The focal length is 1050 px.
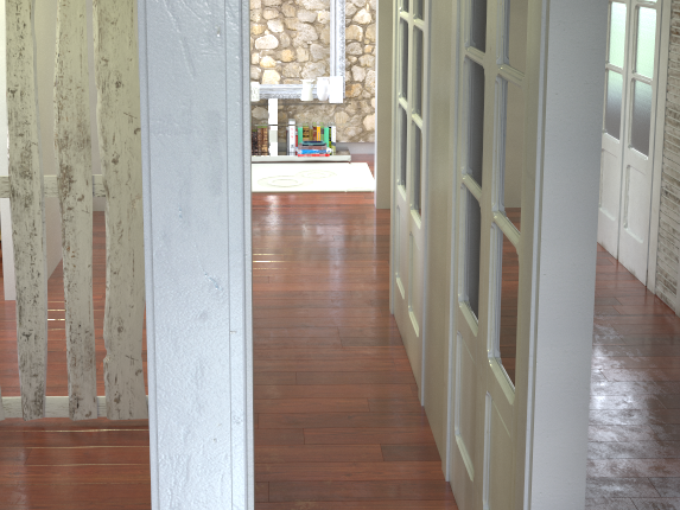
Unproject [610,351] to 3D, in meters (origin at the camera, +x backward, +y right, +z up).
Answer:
(-5.31, 1.32, -0.46)

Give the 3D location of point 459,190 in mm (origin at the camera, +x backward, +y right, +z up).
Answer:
(-3669, 415, 226)

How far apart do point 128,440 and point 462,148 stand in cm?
183

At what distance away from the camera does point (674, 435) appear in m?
4.46

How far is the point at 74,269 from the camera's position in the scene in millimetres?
4263

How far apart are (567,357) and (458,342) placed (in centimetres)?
115

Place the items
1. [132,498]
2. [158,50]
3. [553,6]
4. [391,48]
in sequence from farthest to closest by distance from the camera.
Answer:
[391,48], [132,498], [553,6], [158,50]

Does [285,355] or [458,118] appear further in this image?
[285,355]

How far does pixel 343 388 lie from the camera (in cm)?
485

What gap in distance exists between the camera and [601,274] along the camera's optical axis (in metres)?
6.47

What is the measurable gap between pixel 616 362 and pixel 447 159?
1802 millimetres

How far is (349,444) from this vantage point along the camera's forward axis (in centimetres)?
434

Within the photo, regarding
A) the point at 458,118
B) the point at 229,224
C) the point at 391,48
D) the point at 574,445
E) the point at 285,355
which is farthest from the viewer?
the point at 391,48

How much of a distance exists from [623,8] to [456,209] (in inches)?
129

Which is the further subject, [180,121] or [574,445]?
[574,445]

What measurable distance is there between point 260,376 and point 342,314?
0.91 m

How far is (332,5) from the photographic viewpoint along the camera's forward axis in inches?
370

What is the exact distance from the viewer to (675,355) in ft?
17.3

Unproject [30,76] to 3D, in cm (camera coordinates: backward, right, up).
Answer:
(-402, -122, 70)

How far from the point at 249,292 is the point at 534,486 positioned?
1.64 meters

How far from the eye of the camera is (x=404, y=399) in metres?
4.75

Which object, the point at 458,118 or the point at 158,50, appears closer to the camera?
the point at 158,50

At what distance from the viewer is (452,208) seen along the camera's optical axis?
12.4 feet
